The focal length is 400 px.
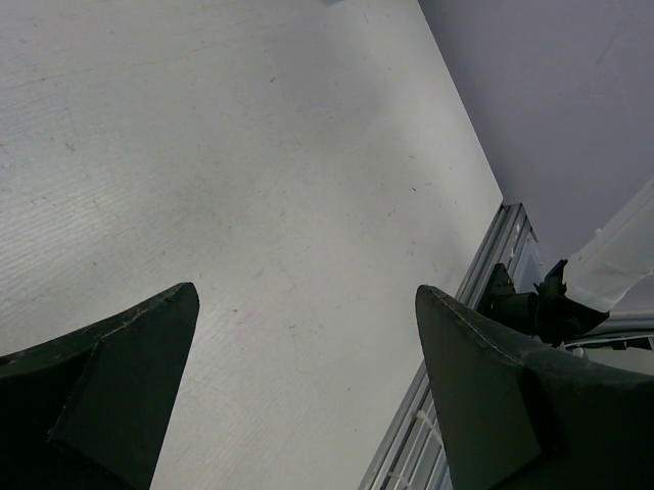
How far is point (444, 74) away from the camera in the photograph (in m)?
0.661

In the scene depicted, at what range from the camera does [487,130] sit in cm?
73.3

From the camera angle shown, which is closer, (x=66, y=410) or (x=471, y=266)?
(x=66, y=410)

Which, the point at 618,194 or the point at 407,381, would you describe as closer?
the point at 407,381

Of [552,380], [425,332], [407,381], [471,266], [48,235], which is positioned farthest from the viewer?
[471,266]

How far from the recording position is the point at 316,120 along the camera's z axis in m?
0.409

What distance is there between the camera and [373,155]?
469 mm

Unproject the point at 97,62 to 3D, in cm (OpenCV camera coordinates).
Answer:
(-14.7, -12.3, 26.3)

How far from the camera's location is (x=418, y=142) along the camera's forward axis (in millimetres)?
553

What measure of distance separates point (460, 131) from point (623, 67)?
0.243 meters

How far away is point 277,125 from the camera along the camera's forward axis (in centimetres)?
36.9

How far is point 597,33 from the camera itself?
1.916 feet

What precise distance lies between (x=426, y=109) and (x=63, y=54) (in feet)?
1.555

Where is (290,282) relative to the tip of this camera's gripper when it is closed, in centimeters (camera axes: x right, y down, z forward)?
(-1.9, 1.2, 19.6)

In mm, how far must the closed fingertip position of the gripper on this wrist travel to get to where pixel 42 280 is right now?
163

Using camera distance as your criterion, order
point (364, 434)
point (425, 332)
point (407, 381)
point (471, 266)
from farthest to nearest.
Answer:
point (471, 266), point (407, 381), point (364, 434), point (425, 332)

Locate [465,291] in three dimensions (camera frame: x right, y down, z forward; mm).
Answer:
(209, 61, 572)

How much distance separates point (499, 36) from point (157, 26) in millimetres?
565

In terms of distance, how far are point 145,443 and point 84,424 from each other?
0.032 m

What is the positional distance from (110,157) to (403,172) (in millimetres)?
351

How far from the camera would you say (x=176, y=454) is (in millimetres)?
252

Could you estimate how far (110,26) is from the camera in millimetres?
274

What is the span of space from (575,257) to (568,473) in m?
0.505

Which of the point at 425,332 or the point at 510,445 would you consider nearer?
the point at 510,445

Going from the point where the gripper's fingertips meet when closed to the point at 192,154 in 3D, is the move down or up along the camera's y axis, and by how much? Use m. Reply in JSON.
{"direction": "up", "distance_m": 0.087}

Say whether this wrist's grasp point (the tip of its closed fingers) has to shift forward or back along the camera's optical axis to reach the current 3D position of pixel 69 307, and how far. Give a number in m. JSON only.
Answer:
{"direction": "forward", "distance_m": 0.076}

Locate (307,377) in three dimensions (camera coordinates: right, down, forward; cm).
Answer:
(-1.0, 10.8, 33.8)
